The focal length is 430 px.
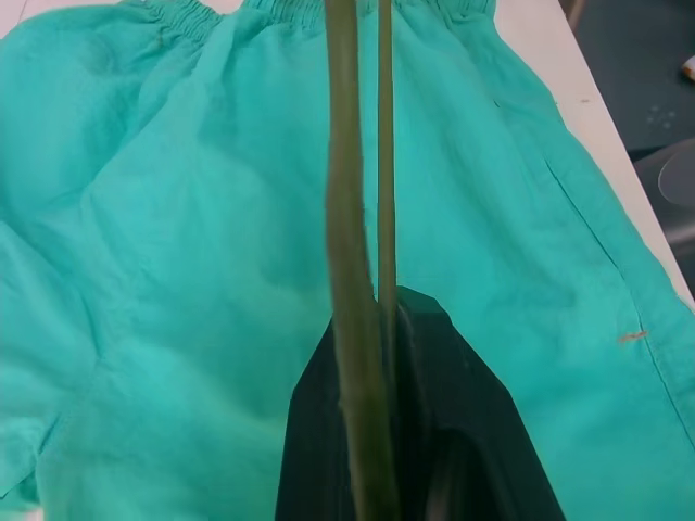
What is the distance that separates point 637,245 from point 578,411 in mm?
72

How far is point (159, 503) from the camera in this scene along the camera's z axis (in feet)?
0.528

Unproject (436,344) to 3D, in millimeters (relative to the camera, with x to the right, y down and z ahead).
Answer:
(14, 14, 70)

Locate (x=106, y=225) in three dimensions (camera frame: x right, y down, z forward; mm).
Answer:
(-115, -18, 202)

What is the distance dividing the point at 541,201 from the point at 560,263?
28mm

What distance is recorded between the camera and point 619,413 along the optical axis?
0.516 feet

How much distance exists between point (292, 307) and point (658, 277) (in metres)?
0.148

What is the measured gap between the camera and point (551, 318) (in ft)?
0.545

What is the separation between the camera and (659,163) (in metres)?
0.363

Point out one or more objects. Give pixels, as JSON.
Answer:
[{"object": "wire", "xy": [344, 218]}]

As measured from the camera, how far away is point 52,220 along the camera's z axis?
0.705ft

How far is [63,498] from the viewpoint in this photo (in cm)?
16.1

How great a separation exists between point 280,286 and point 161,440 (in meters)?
0.078

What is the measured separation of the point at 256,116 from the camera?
0.697 feet

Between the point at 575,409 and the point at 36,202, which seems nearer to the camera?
the point at 575,409

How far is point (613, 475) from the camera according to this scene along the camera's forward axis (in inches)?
5.89
